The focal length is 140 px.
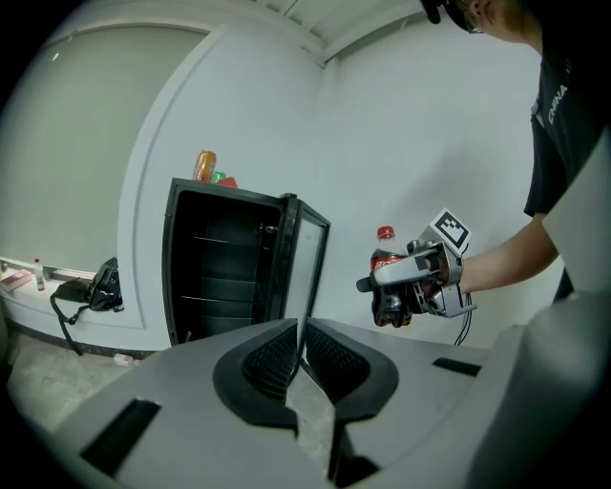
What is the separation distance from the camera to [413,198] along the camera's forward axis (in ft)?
1.65

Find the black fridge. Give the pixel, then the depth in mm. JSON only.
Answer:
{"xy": [224, 268], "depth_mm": 689}

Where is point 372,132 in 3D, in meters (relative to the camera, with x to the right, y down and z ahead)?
(0.364, -0.623, 0.631)

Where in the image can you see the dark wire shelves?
[219,301]

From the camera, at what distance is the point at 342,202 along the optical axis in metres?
0.76

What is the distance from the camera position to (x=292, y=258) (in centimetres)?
44.8

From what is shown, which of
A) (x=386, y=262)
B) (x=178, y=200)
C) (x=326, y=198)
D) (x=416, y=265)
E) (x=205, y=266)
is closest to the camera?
(x=416, y=265)

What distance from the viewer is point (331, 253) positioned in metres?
0.79

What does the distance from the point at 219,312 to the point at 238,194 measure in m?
0.66

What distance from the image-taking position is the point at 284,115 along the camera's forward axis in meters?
0.77

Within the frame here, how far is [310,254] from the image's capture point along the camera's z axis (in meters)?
0.71

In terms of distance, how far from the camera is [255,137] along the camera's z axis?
0.70 meters

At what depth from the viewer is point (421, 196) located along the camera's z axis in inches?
18.97

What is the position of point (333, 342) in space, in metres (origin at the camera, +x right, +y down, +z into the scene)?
(0.016, 0.057, 0.074)

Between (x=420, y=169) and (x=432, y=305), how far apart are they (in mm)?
599

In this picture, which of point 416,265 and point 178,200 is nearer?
point 416,265

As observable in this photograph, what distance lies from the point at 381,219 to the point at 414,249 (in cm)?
43.3

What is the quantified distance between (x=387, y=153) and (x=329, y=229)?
50.0 cm

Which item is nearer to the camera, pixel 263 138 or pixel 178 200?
pixel 178 200
